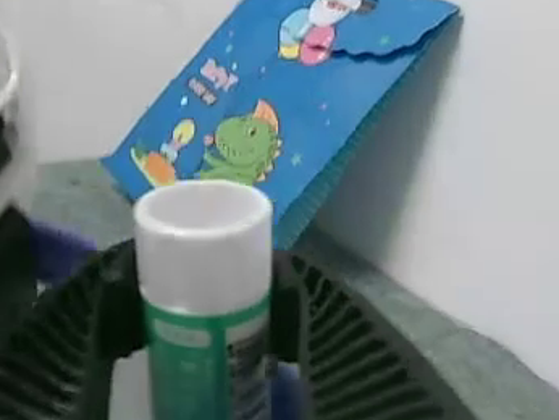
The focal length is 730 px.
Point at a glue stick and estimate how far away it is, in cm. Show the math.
Location: (196, 383)
Endpoints: (149, 344), (267, 344)
Size in pixels = 267 - 149 = 118 px
Actual size ~ 1.8 cm
Distance = focal length * actual size / size in pixels = 730 * 1.8 / 118 = 11.1 cm
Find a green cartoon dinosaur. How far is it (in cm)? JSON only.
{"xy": [246, 152], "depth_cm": 54.3}
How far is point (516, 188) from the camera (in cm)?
49.0
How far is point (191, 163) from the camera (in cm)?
56.5
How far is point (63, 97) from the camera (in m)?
0.94
